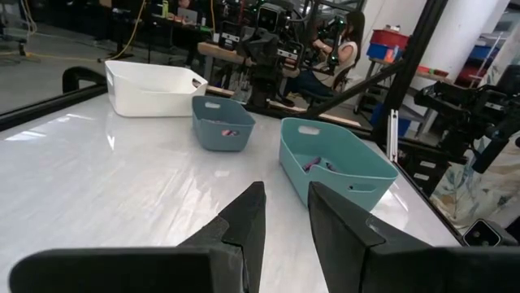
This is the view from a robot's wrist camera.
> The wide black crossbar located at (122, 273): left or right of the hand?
To center on the wide black crossbar located at (122, 273), the arm must translate left.
